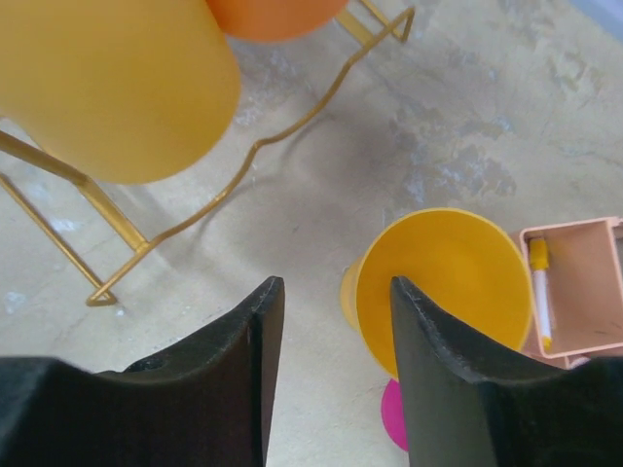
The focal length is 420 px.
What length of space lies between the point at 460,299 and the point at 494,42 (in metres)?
0.286

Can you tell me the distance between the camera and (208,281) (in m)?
0.353

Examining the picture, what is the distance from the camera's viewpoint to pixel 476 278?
206mm

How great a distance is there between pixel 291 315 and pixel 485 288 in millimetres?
182

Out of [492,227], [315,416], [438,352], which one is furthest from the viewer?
[315,416]

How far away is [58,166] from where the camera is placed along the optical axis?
292 millimetres

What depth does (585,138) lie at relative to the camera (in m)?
0.367

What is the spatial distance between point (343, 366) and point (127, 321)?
0.178 metres

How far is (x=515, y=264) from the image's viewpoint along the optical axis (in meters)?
0.191

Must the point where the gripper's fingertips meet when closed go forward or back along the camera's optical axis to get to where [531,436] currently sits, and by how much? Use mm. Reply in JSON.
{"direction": "back", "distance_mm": 103}

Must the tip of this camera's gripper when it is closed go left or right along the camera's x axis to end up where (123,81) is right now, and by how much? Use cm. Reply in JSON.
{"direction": "left", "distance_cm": 6.6}

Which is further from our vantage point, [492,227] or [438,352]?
[492,227]

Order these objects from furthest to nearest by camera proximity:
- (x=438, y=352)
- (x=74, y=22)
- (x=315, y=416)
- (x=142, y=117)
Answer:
(x=315, y=416)
(x=142, y=117)
(x=74, y=22)
(x=438, y=352)

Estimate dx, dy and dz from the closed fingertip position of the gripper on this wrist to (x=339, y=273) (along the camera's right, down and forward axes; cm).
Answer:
(1.4, 1.6, 20.3)

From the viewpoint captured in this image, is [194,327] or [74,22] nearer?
[74,22]

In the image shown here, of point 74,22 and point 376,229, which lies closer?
point 74,22

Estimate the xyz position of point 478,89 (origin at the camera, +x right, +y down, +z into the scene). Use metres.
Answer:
(0.151, -0.130, 0.374)

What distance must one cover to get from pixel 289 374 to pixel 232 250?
11.1cm

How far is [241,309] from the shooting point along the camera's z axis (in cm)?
11.2

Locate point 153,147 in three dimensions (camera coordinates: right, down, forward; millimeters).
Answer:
(-57, -31, 157)

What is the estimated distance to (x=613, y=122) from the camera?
0.369 metres

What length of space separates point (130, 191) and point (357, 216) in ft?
0.627

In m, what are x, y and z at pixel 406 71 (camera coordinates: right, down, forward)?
(0.086, -0.146, 0.377)

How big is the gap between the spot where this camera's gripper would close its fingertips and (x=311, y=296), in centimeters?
20.4

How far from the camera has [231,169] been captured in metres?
0.366

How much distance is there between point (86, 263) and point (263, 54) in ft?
0.761

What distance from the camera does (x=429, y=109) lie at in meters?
0.372
